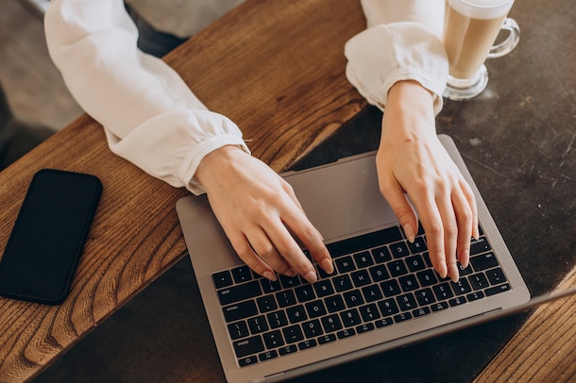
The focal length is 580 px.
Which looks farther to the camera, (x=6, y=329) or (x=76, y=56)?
(x=76, y=56)

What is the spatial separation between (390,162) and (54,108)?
1.14 meters

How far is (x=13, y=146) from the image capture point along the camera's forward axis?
94cm

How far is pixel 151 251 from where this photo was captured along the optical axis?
0.69 metres

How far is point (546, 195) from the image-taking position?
732 millimetres

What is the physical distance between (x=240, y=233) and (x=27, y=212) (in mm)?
261

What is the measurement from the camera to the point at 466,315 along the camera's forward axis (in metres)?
0.64

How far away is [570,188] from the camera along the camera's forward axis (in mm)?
738

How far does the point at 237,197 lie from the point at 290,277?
0.37ft

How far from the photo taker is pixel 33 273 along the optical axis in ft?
2.16

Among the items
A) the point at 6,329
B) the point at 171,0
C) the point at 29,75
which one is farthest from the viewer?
the point at 29,75

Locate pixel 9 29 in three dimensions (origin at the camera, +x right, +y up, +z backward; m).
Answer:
(-0.79, 0.46, -1.64)

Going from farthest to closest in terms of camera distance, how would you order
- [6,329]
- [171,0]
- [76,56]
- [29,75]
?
[29,75] > [171,0] > [76,56] > [6,329]

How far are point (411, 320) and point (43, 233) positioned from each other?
1.43ft

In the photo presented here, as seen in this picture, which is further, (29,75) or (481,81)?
(29,75)

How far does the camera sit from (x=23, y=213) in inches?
27.3

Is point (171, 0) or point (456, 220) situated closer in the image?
point (456, 220)

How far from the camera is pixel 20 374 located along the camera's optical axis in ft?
2.05

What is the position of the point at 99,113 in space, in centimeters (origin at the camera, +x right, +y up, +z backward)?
(-24, 10, -75)

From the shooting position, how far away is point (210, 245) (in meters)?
0.68

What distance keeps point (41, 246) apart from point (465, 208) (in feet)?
1.63

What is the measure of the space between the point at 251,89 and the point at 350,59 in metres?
0.14

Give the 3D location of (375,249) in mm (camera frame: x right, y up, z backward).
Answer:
(102, -68, -677)
